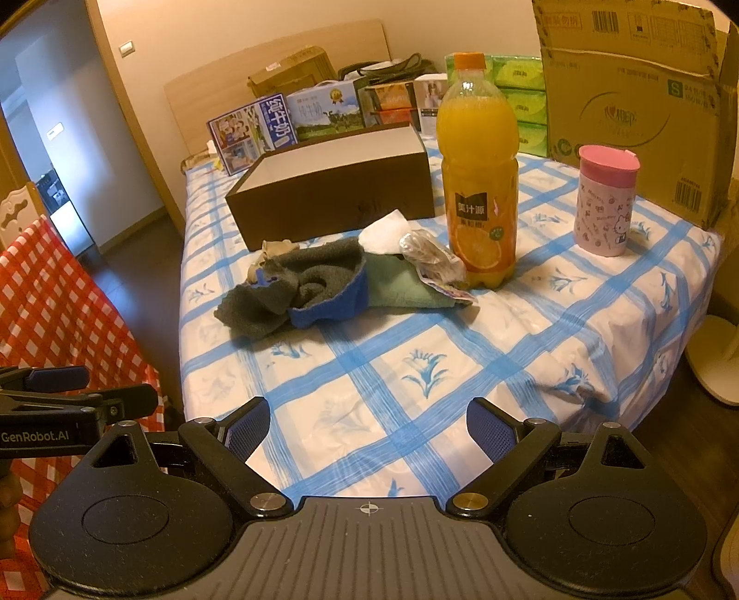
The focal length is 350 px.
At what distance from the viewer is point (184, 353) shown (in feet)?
1.435

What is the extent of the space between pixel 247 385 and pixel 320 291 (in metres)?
0.144

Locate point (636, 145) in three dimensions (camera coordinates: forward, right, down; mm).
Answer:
(428, 488, -317)

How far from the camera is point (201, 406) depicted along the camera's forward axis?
14.17 inches

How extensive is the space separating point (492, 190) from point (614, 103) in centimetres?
43.0

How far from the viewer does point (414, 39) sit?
144.3 cm

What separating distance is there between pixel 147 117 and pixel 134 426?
2072 mm

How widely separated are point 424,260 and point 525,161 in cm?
49.5

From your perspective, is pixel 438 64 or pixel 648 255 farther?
pixel 438 64

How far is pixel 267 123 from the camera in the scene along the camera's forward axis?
40.37 inches

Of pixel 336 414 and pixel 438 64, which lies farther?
pixel 438 64

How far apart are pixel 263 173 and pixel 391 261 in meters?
0.460

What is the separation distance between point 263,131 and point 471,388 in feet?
3.677

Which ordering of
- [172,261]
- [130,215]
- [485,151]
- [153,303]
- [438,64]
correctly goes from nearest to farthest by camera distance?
[485,151] < [438,64] < [153,303] < [172,261] < [130,215]

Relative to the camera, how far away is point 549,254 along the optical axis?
427 mm

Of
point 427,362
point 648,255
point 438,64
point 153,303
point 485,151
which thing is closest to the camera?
point 485,151

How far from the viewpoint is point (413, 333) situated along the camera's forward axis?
0.377m

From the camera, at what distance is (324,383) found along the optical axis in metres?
0.352

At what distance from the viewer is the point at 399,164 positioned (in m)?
0.487

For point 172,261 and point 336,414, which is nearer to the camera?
point 336,414

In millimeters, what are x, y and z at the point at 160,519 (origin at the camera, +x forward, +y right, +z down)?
(48, -39, 38)

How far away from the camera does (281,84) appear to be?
139.3 centimetres

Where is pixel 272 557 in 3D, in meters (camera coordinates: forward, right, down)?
(0.046, -0.016, 0.040)
